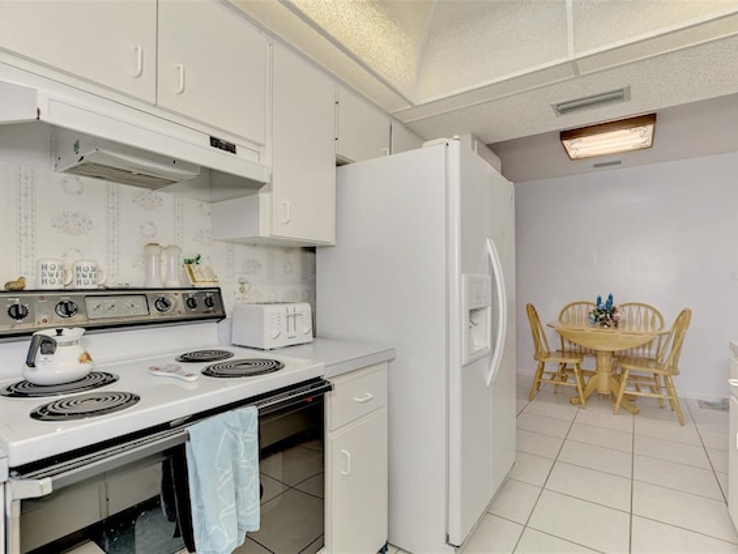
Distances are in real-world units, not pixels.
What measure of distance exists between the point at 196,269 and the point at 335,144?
908 mm

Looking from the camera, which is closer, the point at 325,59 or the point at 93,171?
the point at 93,171

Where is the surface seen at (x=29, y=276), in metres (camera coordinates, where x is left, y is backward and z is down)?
(1.12, -1.36, 0.00)

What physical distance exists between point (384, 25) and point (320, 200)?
3.09 ft

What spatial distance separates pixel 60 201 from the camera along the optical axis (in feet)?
4.72

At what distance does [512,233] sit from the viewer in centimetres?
249

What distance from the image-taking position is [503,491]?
238 centimetres

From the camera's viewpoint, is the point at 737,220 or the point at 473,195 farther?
the point at 737,220

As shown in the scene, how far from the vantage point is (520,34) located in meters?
2.11

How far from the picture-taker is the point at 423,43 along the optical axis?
2.34 metres

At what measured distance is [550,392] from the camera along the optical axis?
176 inches

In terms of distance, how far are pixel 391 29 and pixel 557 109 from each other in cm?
110

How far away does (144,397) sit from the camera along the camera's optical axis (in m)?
1.05

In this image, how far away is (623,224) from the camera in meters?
4.69

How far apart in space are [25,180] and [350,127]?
4.68 ft

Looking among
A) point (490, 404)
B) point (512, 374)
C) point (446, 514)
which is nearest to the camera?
point (446, 514)

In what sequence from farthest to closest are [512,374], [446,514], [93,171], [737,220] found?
[737,220]
[512,374]
[446,514]
[93,171]

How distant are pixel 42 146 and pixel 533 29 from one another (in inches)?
84.7

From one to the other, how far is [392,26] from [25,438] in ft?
7.27

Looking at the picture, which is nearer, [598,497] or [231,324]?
[231,324]

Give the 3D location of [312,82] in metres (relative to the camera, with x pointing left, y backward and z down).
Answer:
(0.27, -1.97, -0.91)

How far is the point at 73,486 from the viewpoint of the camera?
858 mm

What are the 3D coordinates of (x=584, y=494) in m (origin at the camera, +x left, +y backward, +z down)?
(-1.20, -2.37, 1.21)
